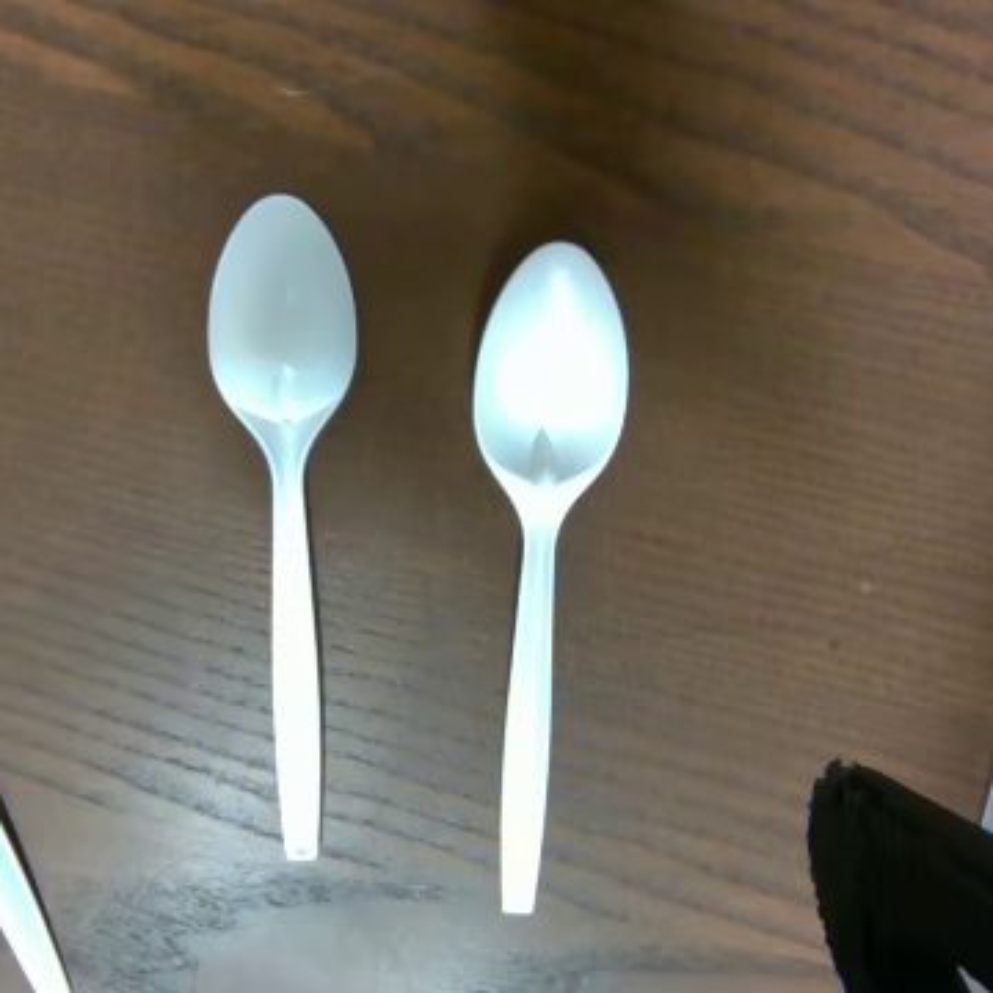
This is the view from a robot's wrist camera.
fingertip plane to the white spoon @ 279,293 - 152 mm
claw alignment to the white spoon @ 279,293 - 25 mm left / 20 mm up
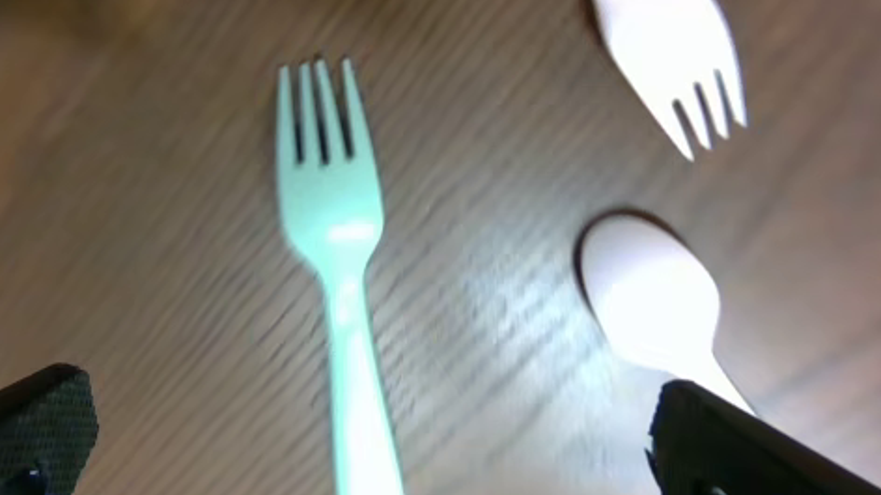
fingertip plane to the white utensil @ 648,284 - 72 mm
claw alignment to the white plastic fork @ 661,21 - 72 mm right / 49 mm up
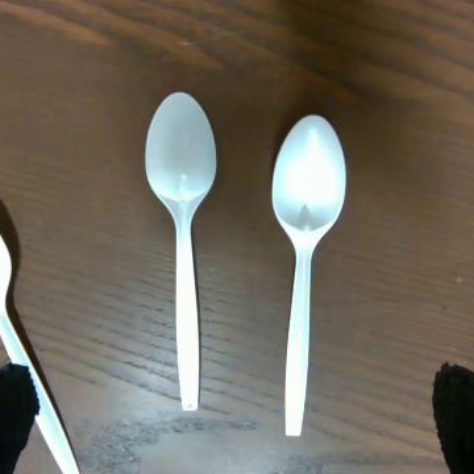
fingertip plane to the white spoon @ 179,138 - 152 mm
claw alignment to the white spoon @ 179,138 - 25 mm left / 20 mm up
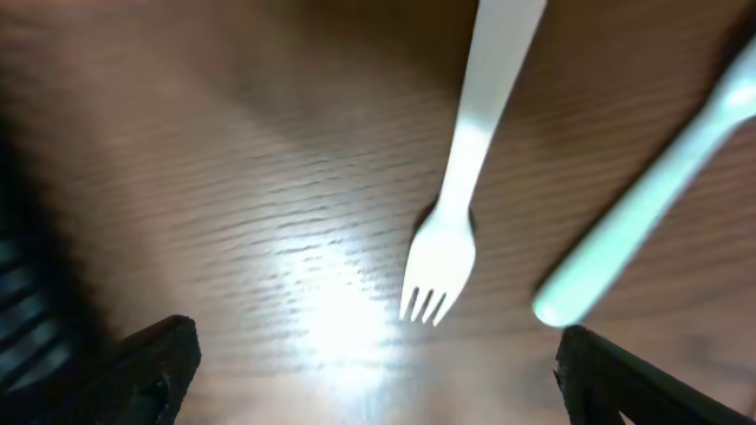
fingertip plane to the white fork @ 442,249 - 71 mm
